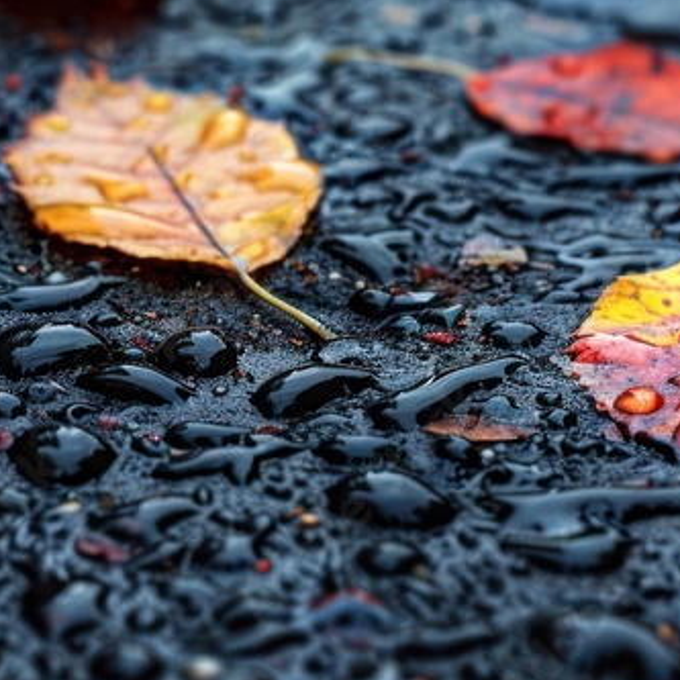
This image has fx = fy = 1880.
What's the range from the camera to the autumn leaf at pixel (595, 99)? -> About 314 mm.
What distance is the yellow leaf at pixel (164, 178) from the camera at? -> About 285 mm.
